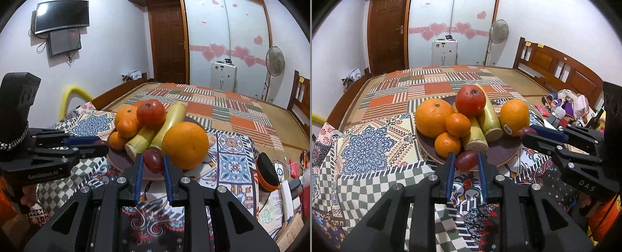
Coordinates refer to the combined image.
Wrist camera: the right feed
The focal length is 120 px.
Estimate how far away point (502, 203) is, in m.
0.059
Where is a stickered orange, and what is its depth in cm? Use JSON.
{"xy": [514, 117], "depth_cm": 16.5}
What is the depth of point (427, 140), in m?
0.178
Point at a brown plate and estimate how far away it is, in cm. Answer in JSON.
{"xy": [506, 153], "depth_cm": 17.6}
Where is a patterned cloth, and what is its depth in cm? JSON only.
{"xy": [368, 147], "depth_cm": 16.8}
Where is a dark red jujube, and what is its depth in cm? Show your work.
Location: (466, 160)
Opposite edges: (466, 150), (466, 172)
Size in pixels = 172 − 150 = 22 px
True size ≈ 2.2 cm
Distance = focal length × true size ÷ size in pixels = 120 × 2.2 ÷ 22 = 12.0 cm
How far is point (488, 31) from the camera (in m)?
1.664
